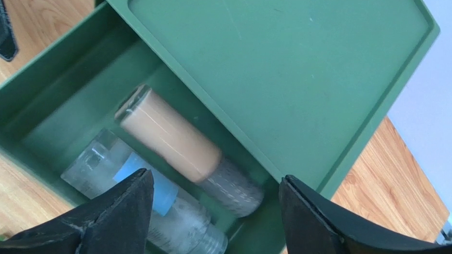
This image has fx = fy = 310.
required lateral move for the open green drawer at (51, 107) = left
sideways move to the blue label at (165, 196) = left: 3.4 cm
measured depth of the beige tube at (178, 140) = 20.1 cm
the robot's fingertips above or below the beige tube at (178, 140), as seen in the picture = below
